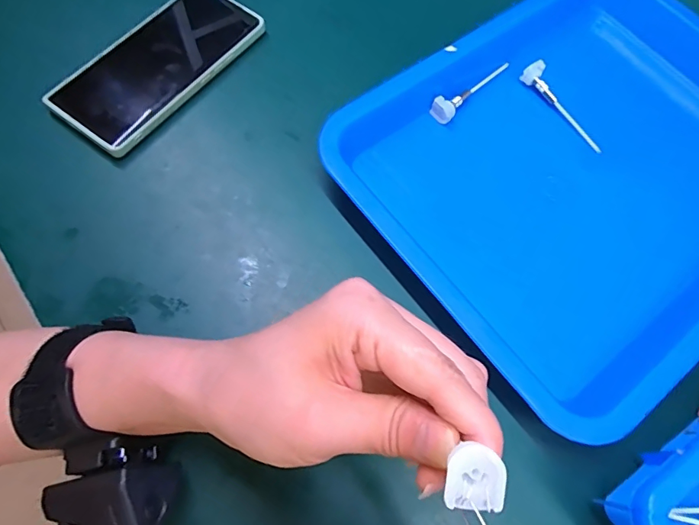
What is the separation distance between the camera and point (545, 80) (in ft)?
1.178

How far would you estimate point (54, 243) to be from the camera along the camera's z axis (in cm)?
29.9

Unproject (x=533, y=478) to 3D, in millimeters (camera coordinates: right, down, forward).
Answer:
(107, 125, 264)

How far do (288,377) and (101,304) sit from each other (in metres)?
0.188

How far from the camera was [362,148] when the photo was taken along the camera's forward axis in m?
0.312

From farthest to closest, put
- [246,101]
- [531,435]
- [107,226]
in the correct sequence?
[246,101]
[107,226]
[531,435]

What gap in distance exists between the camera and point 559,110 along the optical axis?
35.6 centimetres

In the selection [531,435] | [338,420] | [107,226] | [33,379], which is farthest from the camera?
[107,226]

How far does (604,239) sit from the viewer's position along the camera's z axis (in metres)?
0.319

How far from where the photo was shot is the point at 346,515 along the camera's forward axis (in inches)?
9.98

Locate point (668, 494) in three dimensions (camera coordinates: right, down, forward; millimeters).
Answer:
(147, 107, 209)

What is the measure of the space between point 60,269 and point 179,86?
0.509 ft

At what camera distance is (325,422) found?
0.492 feet

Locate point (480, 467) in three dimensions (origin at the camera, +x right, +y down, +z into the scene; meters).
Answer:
(0.038, 0.060, 0.134)

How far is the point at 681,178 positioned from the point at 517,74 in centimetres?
14.3

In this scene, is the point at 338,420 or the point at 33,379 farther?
the point at 33,379

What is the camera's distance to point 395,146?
32.6cm

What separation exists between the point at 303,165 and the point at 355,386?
8.09 inches

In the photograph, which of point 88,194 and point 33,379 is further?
point 88,194

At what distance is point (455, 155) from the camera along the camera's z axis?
0.338 metres

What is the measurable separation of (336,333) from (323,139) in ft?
0.596

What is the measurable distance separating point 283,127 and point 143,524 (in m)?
0.262
